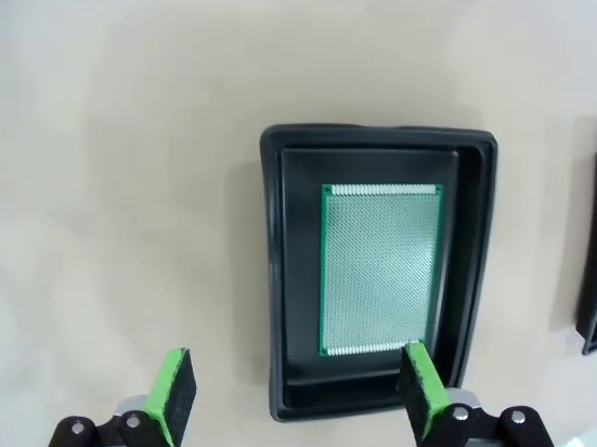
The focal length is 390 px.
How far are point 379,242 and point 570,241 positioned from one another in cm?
17.5

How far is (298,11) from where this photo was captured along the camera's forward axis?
202 mm

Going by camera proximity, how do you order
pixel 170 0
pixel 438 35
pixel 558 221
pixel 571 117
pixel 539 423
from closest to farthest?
pixel 539 423 → pixel 170 0 → pixel 438 35 → pixel 571 117 → pixel 558 221

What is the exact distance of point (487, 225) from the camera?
0.222 m

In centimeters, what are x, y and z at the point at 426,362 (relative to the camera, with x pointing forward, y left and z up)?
(12.2, -4.4, -4.7)

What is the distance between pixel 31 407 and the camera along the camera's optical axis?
254mm

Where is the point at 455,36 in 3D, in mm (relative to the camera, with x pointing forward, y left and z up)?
(215, -101, 121)

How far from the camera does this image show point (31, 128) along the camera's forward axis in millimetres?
200

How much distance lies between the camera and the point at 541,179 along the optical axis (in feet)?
0.815

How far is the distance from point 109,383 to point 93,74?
220mm

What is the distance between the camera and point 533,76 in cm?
22.7

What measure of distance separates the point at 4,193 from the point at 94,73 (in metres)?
0.103

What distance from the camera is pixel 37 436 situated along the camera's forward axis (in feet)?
0.863

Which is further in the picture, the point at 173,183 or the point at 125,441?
the point at 173,183

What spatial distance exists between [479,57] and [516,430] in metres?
0.223

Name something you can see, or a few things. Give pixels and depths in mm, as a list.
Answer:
- black ESD tray (272, 296): 213 mm

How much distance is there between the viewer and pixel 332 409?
245 millimetres

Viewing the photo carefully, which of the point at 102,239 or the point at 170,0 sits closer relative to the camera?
the point at 170,0
